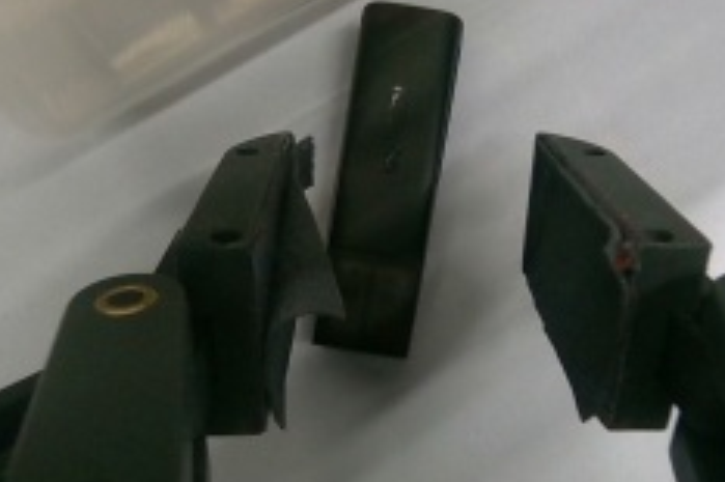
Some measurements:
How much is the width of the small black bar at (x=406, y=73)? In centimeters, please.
1.5 centimeters
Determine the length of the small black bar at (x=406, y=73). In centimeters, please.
5.7 centimeters
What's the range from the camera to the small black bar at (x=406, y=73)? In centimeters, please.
11.0 centimeters
